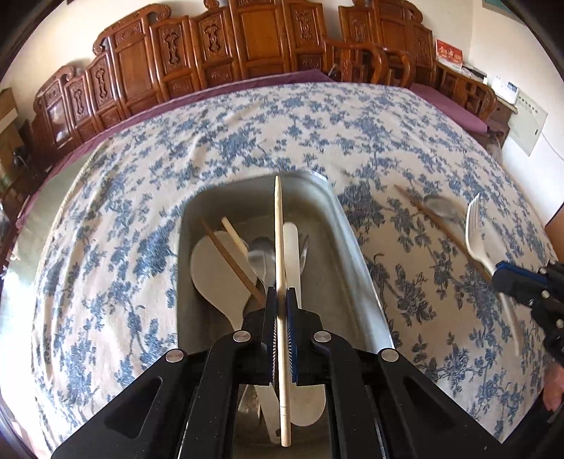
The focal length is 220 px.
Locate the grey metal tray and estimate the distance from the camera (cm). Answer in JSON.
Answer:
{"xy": [352, 247], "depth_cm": 14.2}

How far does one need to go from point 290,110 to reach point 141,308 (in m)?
0.405

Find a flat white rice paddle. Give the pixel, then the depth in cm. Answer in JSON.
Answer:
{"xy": [214, 272], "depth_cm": 16.0}

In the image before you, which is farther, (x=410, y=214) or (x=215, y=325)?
(x=410, y=214)

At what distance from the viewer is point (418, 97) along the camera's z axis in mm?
459

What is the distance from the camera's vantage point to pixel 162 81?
801 millimetres

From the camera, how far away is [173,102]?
0.830 m

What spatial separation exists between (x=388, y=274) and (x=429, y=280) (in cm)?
4.7

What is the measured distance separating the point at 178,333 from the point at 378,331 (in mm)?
121

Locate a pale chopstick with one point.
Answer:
(280, 247)

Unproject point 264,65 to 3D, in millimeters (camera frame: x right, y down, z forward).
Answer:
(-91, -914, 862)

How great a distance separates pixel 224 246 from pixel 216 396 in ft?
0.413

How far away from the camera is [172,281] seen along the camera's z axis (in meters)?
0.189

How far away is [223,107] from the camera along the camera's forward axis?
41.2cm

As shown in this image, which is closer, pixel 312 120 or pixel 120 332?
pixel 120 332

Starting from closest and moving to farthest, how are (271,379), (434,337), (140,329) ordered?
(271,379), (434,337), (140,329)

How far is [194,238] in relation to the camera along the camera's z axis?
0.166 metres

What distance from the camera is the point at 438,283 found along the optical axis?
0.168 meters

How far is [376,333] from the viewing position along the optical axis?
120mm

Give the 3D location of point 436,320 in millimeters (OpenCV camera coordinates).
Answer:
(139, 72, 149)
